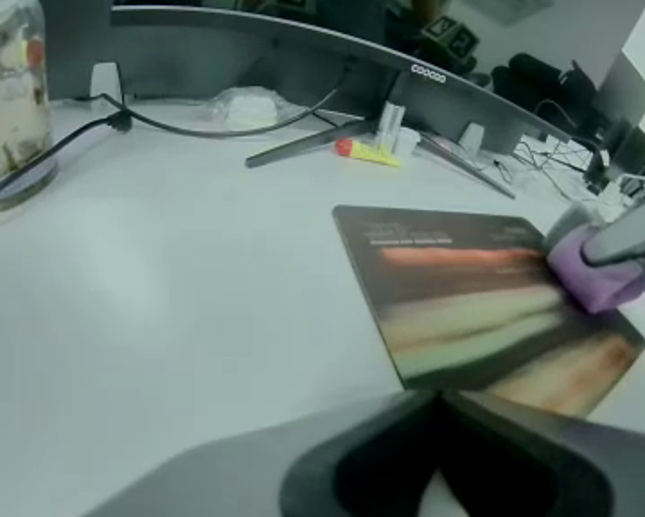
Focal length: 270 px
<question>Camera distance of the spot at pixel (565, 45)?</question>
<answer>20 centimetres.</answer>
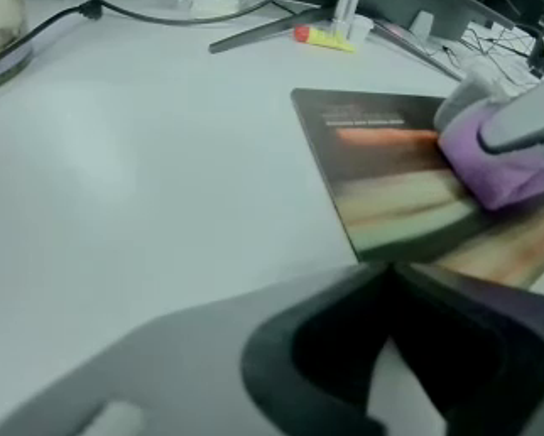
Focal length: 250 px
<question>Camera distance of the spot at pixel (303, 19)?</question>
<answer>25 centimetres.</answer>
